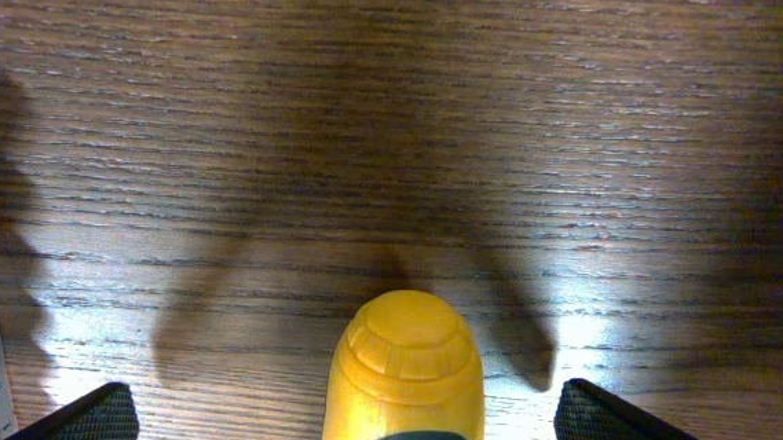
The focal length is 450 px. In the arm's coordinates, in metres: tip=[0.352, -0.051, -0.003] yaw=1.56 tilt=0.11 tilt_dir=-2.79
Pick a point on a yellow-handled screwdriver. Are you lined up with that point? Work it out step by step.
Yellow-handled screwdriver: pixel (403, 399)
Going straight down, the gripper lands at: (345, 404)
Offset right in the image ≈ 0.010 m
Offset up in the image ≈ 0.019 m
Image right, in the arm's axes = (cos(yaw), sin(yaw)) = (cos(1.56), sin(1.56)) = (0.011, 1.000)
Image up, in the arm's axes = (-sin(yaw), cos(yaw)) = (-1.000, 0.011)
Move = offset right × image right + offset up × image up = 0.010 × (0.011, 1.000) + 0.019 × (-1.000, 0.011) = (-0.019, 0.010) m
Goal = tip + move = (0.352, -0.051) + (-0.019, 0.010) = (0.333, -0.041) m
Distance to move = √((-0.019)² + 0.010²) = 0.021 m
Lined up (within 0.02 m)? 0.021 ≥ 0.02, so no
